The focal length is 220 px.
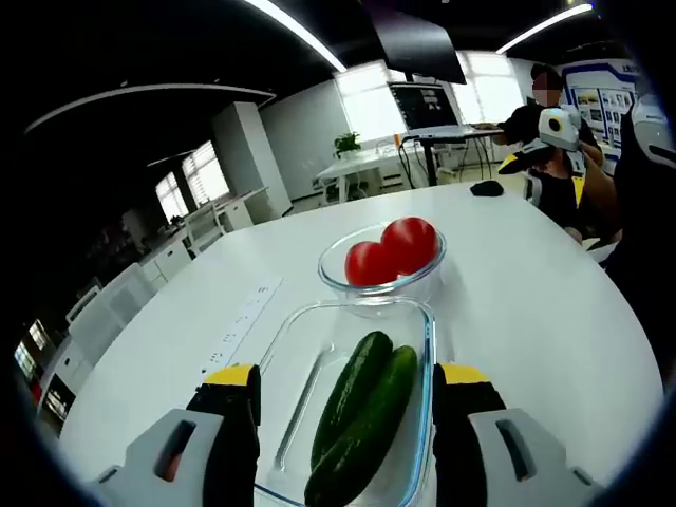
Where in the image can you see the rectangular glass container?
[428,350]

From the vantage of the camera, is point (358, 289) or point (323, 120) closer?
point (358, 289)

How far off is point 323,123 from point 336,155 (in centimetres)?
206.7

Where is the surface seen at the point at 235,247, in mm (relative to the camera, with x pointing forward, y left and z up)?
(734, 396, 31)

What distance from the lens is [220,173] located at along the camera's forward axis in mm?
3900

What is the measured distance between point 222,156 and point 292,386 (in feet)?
14.852

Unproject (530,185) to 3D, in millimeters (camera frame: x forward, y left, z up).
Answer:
(861, -1023, 391)

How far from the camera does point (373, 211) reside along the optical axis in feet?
2.014

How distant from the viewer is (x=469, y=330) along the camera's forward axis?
204 mm

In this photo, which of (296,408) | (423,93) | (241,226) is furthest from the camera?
(241,226)

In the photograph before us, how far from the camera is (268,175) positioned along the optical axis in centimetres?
379.9

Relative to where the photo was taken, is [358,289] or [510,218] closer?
[358,289]

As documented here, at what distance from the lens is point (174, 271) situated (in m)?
1.770

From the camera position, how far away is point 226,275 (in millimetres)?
537

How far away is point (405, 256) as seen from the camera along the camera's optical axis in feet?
0.740

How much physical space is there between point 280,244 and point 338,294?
0.408 metres

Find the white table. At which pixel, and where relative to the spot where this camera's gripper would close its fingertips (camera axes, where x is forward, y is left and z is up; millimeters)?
[528, 306], offset (67, -218, -9)

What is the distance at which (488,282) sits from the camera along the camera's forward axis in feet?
0.826

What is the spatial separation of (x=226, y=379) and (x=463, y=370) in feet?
0.369

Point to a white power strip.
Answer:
[238, 327]

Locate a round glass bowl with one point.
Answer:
(330,273)
